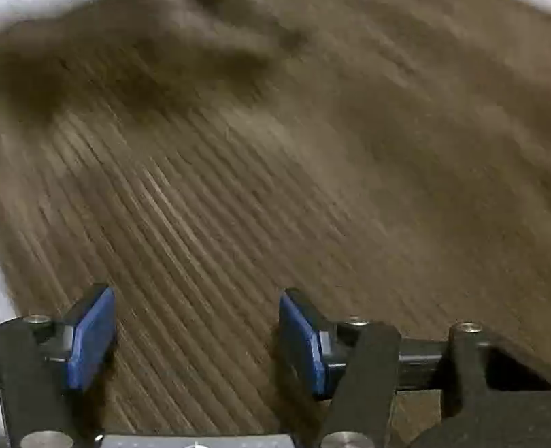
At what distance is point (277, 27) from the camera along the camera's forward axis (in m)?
0.32

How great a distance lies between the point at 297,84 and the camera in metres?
0.29

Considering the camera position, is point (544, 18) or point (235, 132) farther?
point (544, 18)

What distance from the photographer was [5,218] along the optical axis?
0.700 feet

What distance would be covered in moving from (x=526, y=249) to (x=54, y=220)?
229 mm

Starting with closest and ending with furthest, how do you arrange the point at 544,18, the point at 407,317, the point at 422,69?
the point at 407,317, the point at 422,69, the point at 544,18

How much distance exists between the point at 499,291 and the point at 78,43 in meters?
0.28

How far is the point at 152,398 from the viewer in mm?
175

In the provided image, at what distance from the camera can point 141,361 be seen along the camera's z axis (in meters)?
0.18

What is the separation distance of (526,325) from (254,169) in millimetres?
151

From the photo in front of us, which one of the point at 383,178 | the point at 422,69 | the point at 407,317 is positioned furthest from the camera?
the point at 422,69

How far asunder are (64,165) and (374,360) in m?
0.20

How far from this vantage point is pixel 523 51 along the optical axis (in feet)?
1.13

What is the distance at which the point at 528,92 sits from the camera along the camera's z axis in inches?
12.28

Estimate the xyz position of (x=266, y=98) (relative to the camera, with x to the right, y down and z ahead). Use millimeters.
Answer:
(-4, -70, 281)

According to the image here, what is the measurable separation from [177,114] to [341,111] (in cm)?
9.1

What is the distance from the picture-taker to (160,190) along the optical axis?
0.23 metres

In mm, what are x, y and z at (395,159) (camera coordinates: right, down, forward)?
(63, -33, 261)

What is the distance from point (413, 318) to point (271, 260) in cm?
6.6

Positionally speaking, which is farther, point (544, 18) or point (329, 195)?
point (544, 18)

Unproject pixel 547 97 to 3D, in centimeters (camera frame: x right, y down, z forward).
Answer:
(19.2, -8.2, 31.2)

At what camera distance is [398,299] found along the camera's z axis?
214mm
